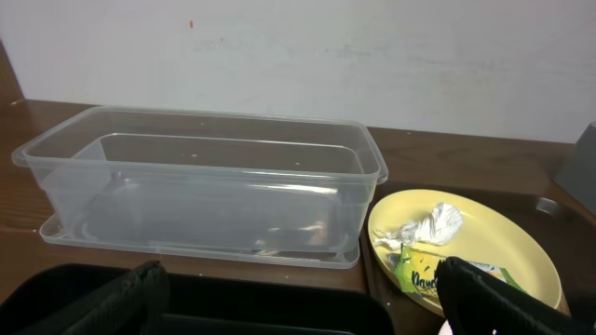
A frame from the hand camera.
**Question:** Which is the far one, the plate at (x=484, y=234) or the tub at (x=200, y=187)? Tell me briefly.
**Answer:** The farther one is the plate.

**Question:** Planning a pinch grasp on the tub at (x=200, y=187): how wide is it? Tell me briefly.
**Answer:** I'd put it at 16.1 centimetres.

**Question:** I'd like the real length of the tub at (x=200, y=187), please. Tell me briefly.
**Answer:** Best guess, 29.0 centimetres.

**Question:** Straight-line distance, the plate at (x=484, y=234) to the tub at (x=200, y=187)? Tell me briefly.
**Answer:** Somewhere around 32.2 centimetres.

